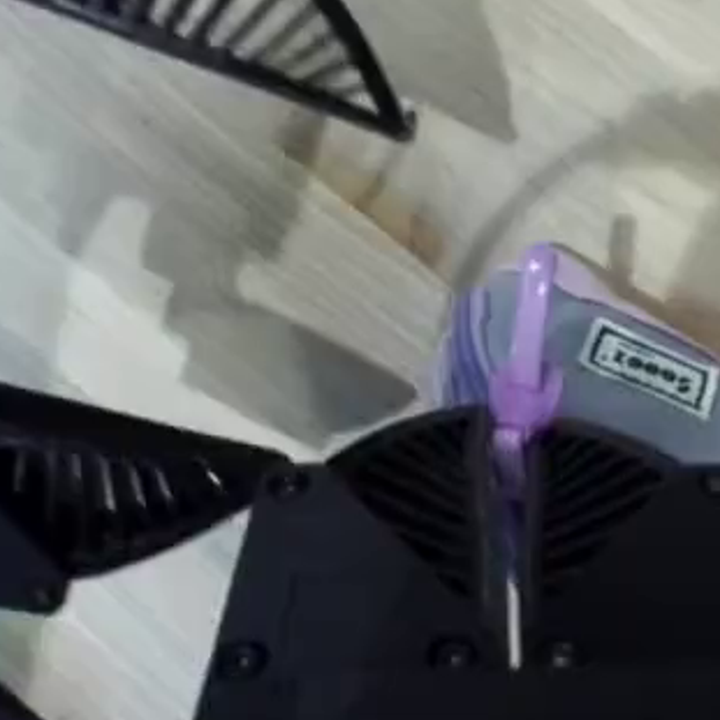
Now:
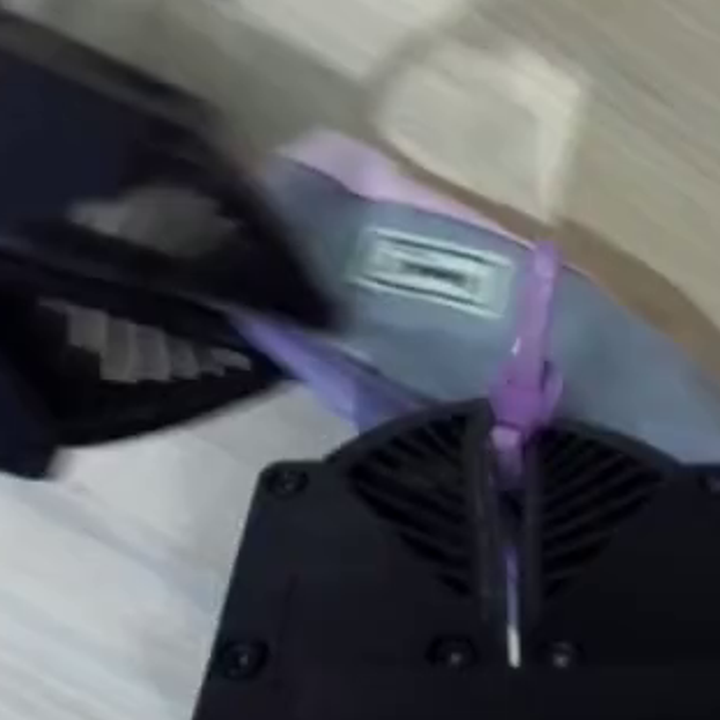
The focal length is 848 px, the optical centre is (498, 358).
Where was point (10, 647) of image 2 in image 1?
[176, 698]
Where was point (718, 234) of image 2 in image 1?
out of view
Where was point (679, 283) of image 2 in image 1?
out of view
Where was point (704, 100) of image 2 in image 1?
out of view
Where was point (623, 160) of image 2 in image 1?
out of view
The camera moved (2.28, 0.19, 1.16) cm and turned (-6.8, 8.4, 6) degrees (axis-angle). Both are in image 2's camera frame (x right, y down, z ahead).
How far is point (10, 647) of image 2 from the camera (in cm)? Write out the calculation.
Match in image 1: (176, 698)
Lens distortion: small
Corrected for the turn = (176, 698) rotated by (6.8, -8.4, -6) degrees = (76, 642)
Parallax in x = 76 − 10 = 66 px
Pixels from centre = 76 − 498 = -422 px
Depth = (focal length × move right − pixels from centre × move ahead) / parallax = (848 × 2.28 − (-422) × 1.16) / 66 = (1933.44 − (-489.52)) / 66 = 2422.96 / 66 = 36.7 cm
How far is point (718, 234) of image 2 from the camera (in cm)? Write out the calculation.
Match in image 1: out of view, so can't triangulate
Depth by eye ≈ 28.3 cm
